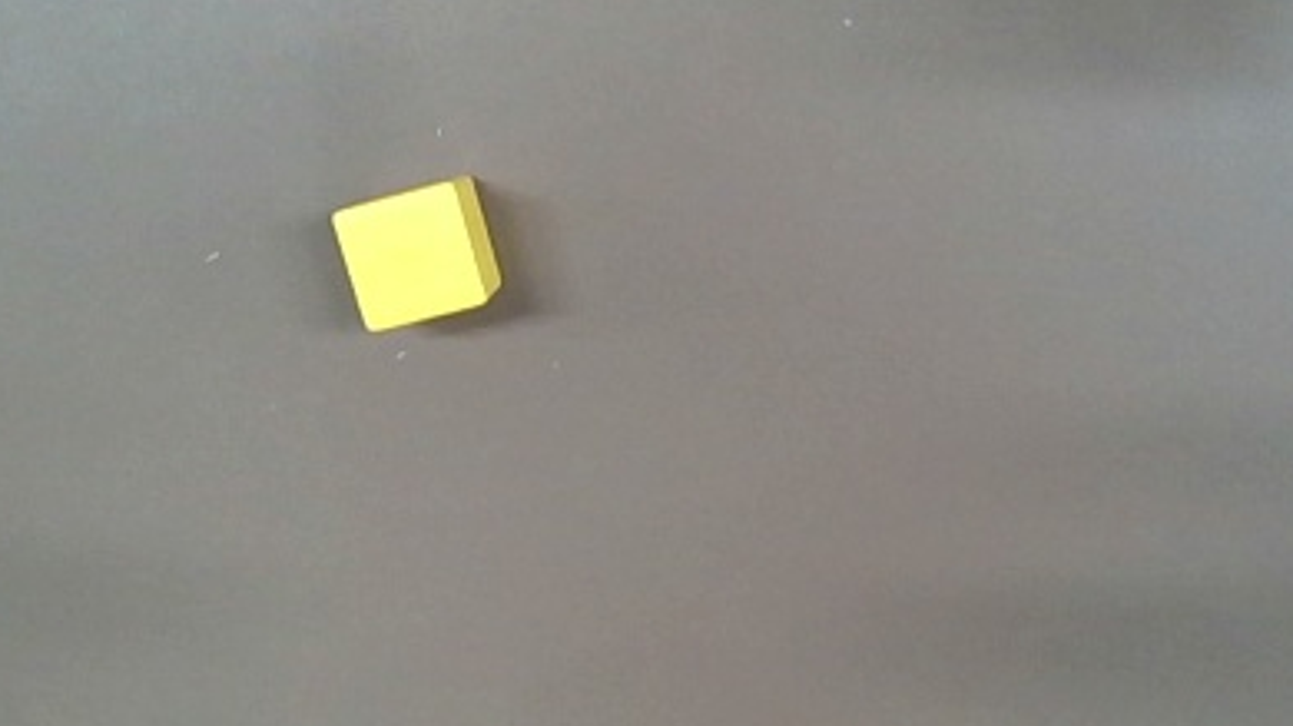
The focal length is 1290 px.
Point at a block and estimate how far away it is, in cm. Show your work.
Pixel: (412, 253)
Endpoints: (349, 275), (492, 236)
Span in pixels = sqrt((492 - 349)^2 + (275 - 236)^2) = 148 px
Actual span: about 5.8 cm
Distance from the camera = focal length * actual span / span in pixels = 1290 * 5.8 / 148 = 50.6 cm
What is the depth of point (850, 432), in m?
0.556
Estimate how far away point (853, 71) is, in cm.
52.3
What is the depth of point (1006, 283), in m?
0.541
